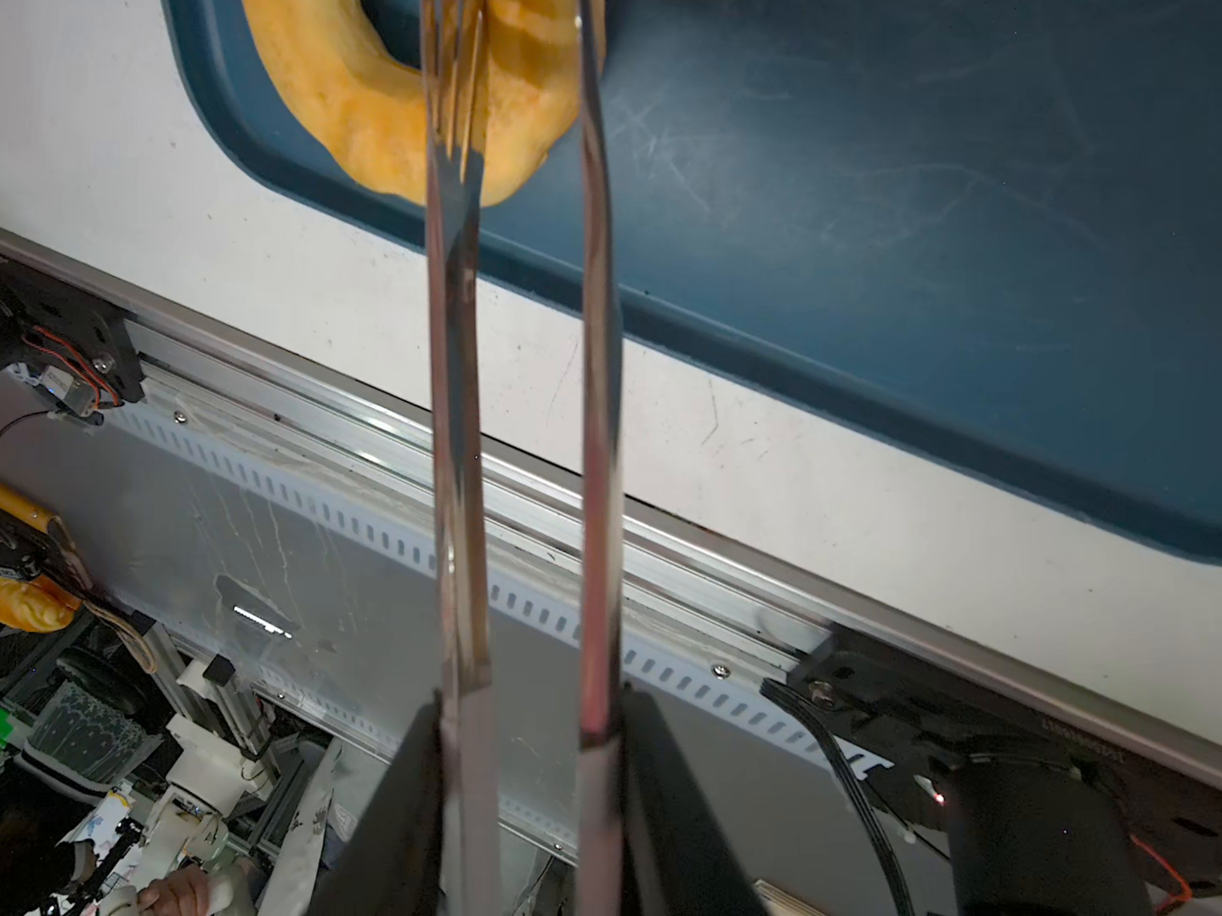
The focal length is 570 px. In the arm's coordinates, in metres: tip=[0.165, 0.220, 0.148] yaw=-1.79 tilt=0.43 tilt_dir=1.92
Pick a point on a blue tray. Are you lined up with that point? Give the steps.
Blue tray: pixel (975, 205)
Going straight down, the gripper lands at: (681, 312)
Gap right in the image ≈ 0.067 m
Gap up in the image ≈ 0.045 m
Image right, in the arm's axes = (cos(yaw), sin(yaw)) = (cos(-1.79), sin(-1.79)) = (-0.217, -0.976)
Image up, in the arm's axes = (-sin(yaw), cos(yaw)) = (0.976, -0.217)
Move = gap right × image right + gap up × image up = 0.067 × (-0.217, -0.976) + 0.045 × (0.976, -0.217) = (0.029, -0.075) m
Target = tip + move = (0.165, 0.220) + (0.029, -0.075) = (0.194, 0.145) m
Length of the move = √(0.029² + (-0.075)²) = 0.080 m
Lined up (within 0.02 m)? 0.080 ≥ 0.02, so no
